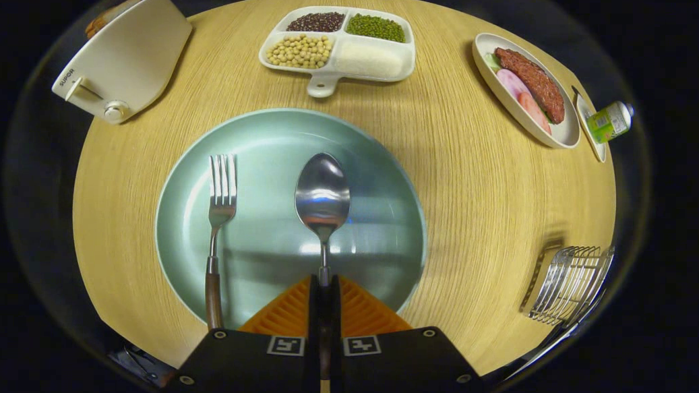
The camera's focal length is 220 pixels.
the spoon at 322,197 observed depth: 15 cm
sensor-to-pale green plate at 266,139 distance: 16 cm
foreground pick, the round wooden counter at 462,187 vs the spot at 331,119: the spot at 331,119
